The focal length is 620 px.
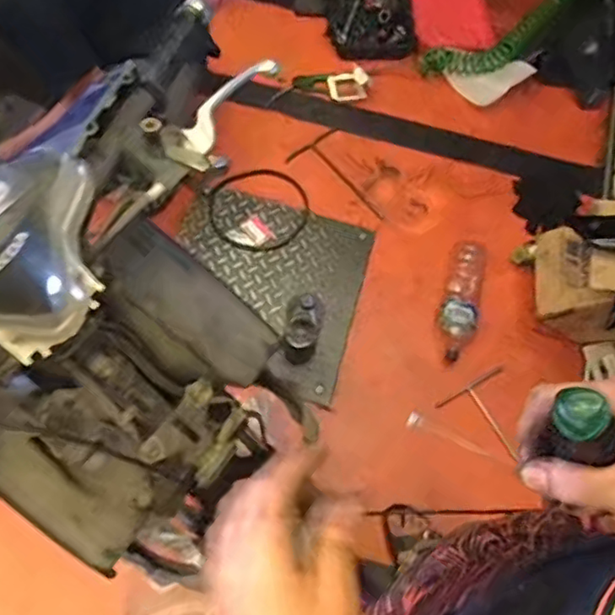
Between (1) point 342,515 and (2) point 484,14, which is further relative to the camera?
(2) point 484,14

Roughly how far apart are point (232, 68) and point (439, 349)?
1.163m

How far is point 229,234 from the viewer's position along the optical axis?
5.526 ft

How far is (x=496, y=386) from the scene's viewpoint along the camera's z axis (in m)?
1.576

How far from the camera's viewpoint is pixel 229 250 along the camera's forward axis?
5.462ft

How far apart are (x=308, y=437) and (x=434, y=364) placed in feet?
2.709

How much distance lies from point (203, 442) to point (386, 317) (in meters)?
1.028

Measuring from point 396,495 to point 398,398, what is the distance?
24.4 centimetres

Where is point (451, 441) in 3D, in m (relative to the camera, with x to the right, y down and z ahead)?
(0.357, 0.332, 1.543)

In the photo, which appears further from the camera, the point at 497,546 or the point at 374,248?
the point at 374,248

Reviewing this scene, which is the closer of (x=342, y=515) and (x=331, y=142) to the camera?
(x=342, y=515)

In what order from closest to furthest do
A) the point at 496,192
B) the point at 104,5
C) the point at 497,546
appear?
the point at 497,546 < the point at 104,5 < the point at 496,192

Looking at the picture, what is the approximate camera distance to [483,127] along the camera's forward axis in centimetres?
201.6

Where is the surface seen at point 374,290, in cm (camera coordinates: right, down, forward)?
(18.1, -4.5, 166.7)

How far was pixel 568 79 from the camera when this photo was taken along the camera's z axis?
2160 mm

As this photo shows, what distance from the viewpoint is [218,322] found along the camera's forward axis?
71.4 centimetres

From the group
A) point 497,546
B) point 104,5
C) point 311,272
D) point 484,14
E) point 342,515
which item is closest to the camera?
point 342,515

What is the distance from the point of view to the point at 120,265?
0.632 m

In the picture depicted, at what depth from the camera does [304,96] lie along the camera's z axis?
6.493 feet

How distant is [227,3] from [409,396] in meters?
1.498

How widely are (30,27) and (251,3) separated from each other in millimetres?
984

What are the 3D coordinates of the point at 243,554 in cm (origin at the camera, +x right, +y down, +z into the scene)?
(-3.5, 13.4, 33.3)

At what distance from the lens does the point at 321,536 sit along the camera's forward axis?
330 millimetres
